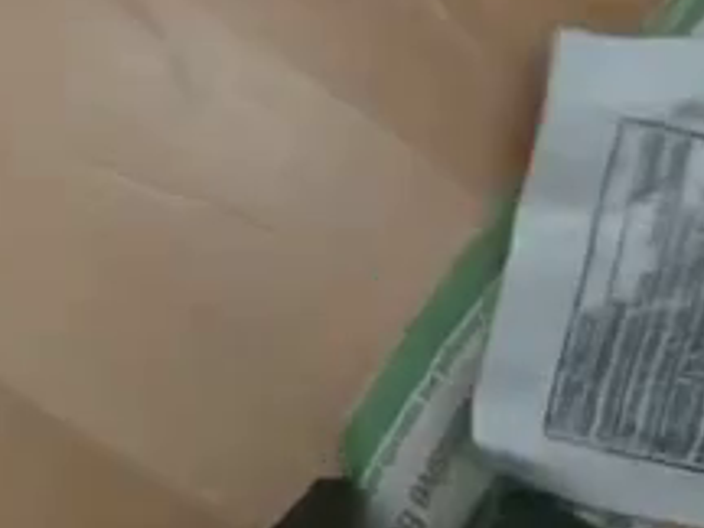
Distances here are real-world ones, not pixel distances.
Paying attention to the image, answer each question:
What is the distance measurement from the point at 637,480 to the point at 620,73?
3.3 cm

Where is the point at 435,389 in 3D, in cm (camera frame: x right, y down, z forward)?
(0.7, 1.0, 8.5)

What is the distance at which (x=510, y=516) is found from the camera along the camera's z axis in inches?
3.61

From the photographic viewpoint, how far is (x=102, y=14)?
0.277 ft

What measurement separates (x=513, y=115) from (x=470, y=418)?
0.026 meters

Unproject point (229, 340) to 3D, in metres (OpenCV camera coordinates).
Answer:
(-0.010, 0.006, 0.084)

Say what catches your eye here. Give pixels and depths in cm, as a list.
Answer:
- green-edged packet [422, 464]: 8.4 cm

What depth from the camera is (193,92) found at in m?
0.086

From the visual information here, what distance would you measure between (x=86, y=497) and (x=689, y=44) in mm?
60

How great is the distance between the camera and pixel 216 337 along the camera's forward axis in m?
0.083

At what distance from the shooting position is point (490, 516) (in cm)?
8.4

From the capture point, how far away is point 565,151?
0.278 ft

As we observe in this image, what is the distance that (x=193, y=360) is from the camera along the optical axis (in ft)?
0.271

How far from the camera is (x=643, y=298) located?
0.084 metres

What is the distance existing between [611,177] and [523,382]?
18 mm
